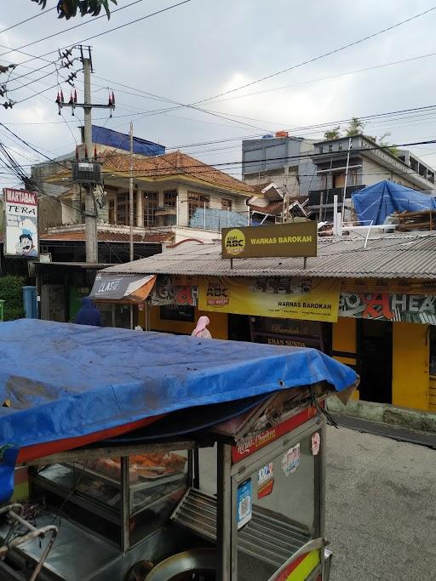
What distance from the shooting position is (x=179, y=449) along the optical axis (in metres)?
2.14

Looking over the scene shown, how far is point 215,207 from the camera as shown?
80.9 feet

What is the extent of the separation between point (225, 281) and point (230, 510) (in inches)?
316

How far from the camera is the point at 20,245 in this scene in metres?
15.1

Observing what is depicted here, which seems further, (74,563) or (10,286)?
(10,286)

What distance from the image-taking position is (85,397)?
1.73 meters

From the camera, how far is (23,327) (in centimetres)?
388

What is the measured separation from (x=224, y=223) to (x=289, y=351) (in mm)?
21714

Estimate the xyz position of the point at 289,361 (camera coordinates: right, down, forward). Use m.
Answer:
(0.40, 0.40, 2.42)

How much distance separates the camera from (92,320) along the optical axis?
29.3 feet

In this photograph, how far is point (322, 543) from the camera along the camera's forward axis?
3088 millimetres

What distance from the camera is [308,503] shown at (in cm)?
309

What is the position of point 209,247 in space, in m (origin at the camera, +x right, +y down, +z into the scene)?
(-0.27, -1.42, 14.16)

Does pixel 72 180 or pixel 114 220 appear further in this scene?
pixel 114 220

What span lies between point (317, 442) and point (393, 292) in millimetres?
5332

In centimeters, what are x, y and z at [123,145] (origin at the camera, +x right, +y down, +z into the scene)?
(-595, -907, 2669)

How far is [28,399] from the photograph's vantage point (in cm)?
186

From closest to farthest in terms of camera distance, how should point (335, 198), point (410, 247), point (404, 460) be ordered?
point (404, 460) < point (410, 247) < point (335, 198)

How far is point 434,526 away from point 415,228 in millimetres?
9492

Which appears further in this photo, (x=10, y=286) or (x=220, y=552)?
(x=10, y=286)

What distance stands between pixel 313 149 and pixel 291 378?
32.5 m

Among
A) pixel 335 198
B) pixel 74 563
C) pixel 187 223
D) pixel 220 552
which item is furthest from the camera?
pixel 187 223

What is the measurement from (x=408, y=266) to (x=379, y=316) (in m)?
1.05
